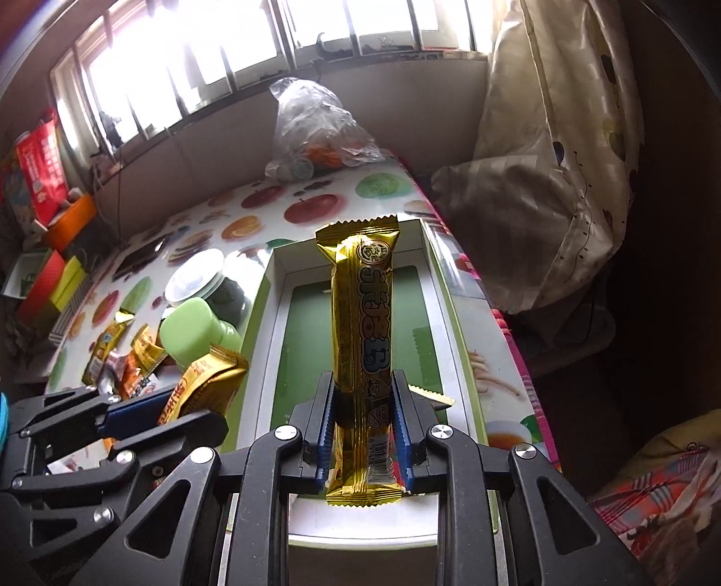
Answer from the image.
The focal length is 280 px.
Prompt: Give me the depth of the yellow packet at [207, 383]. In cm, please.
Response: 10 centimeters

Prompt: I'd like to know which is nearer the camera: the curtain at [554, 180] or the long gold snack bar at [363, 325].
Response: the long gold snack bar

Prompt: Along the viewing direction, how far away is the surface at [556, 231], in cm?
Response: 40 centimeters

Prompt: please estimate depth for the surface at [457, 295]
In cm, please.
Response: 22 centimeters

Prompt: Tell me if the surface at [408, 164] is nearer to the camera than 30 centimeters.
Response: no

Prompt: Tell me which of the surface at [350, 179] and the surface at [377, 270] sits nearer to the lens.
Response: the surface at [377, 270]

